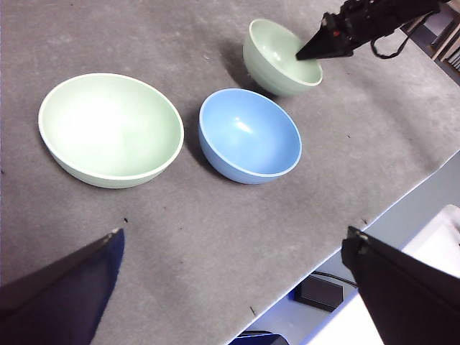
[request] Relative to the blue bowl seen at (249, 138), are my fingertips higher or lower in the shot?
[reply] lower
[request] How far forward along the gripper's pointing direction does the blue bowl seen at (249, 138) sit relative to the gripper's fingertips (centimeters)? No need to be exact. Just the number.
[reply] 33
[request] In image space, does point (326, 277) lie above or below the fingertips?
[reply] below
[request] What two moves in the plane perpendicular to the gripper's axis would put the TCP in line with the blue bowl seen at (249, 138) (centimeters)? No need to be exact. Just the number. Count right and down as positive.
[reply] [2, 4]
